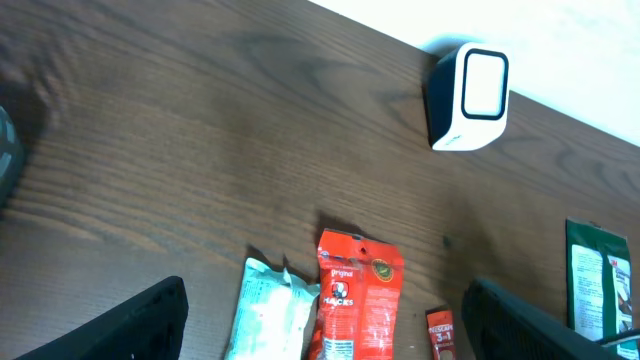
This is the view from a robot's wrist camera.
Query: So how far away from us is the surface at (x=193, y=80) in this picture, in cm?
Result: 36.3cm
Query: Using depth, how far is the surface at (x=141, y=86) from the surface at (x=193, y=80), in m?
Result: 0.053m
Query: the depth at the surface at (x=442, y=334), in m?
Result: 0.400m
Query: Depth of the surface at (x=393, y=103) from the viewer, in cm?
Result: 44.7cm
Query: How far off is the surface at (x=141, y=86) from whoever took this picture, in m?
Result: 0.343m
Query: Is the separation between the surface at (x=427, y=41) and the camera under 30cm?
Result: no
